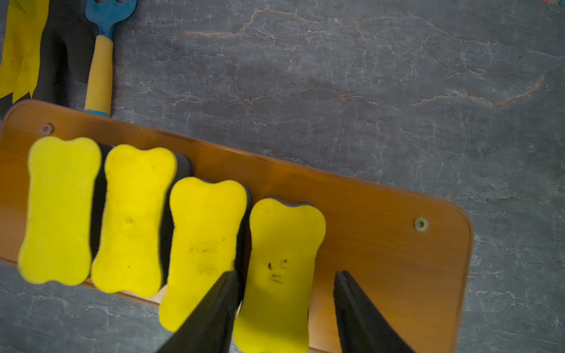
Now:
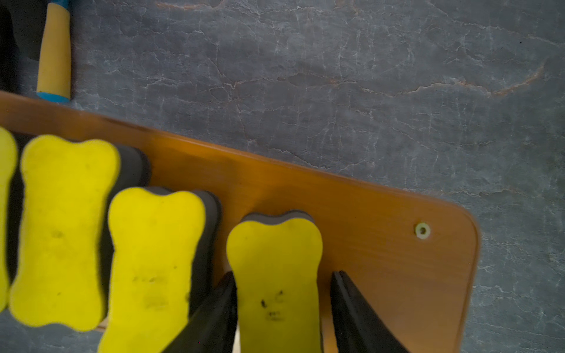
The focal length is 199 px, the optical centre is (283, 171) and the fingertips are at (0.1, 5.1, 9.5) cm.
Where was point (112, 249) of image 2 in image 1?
[173, 226]
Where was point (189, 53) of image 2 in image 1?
[212, 73]
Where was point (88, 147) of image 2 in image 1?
[154, 153]
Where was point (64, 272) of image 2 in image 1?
[133, 249]
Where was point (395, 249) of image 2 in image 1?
[396, 239]
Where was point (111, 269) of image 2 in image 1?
[172, 242]
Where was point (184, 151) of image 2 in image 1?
[220, 157]
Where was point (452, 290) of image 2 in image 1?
[449, 277]
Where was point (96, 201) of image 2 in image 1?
[159, 194]
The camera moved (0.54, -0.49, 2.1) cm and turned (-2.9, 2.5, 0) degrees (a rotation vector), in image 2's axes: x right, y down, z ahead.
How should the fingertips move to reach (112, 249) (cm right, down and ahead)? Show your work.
Match in image 1: (173, 226)
Lens distortion: small
With the camera's turn undone = (173, 226) rotated by (2.9, -2.5, 0) degrees = (163, 217)
Disparity in x = 163 - 112 = 51 px
Pixels from centre = 163 - 283 = -120 px
Depth = (focal length * move right - pixels from centre * move ahead) / disparity = (199 * 0.54 - (-120) * 2.1) / 51 = (107.46 - (-252)) / 51 = 359.46 / 51 = 7.0 cm
Right of the camera ≈ -6.1 cm
Down from the camera ≈ 2.6 cm
Offset = (right, down, depth) - fingertips = (-6.1, 2.6, 7.0) - (0.1, 5.1, 9.5) = (-6.2, -2.5, -2.5) cm
Would closing now pinch that exact spot? no
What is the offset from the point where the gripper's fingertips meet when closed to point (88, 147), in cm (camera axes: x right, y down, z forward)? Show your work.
Match in image 1: (154, 153)
Lens distortion: small
With the camera's turn undone = (154, 153) rotated by (2.9, -2.5, 0) degrees = (140, 142)
Disparity in x = 140 - 88 = 52 px
Pixels from centre = 140 - 283 = -143 px
Depth = (focal length * move right - pixels from centre * move ahead) / disparity = (199 * 0.54 - (-143) * 2.1) / 52 = (107.46 - (-300.3)) / 52 = 407.76 / 52 = 7.8 cm
Right of the camera = (x - centre x) * depth / focal length = (88 - 283) * 7.8 / 199 = -7.6 cm
Down from the camera = (y - centre y) * depth / focal length = (147 - 171) * 7.8 / 199 = -0.9 cm
Offset = (right, down, depth) - fingertips = (-7.6, -0.9, 7.8) - (0.1, 5.1, 9.5) = (-7.7, -6.0, -1.7) cm
Would closing now pinch that exact spot? no
